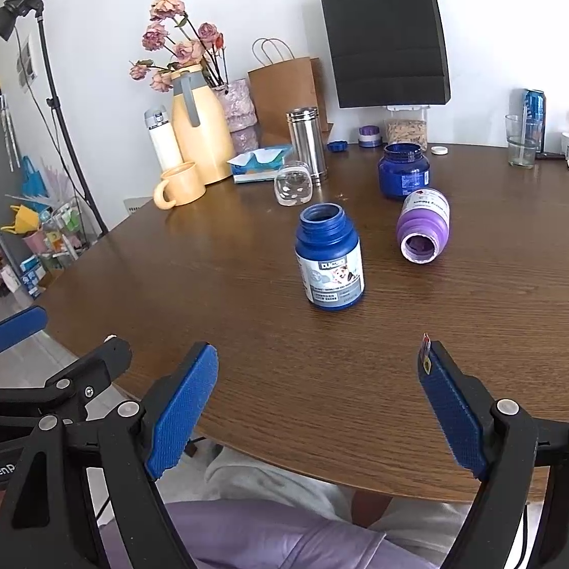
If image x increased to the left instead, would the x of the purple cup-like jar minus the x of the blue bottle near (x=331, y=266) be negative or positive? Answer in JSON.
Answer: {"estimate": "negative"}
Claim one: the purple cup-like jar sits left of the blue bottle near (x=331, y=266). Claim two: the purple cup-like jar sits right of the blue bottle near (x=331, y=266). Which claim is true, the second claim or the first claim? Answer in JSON.
Answer: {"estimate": "the second claim"}
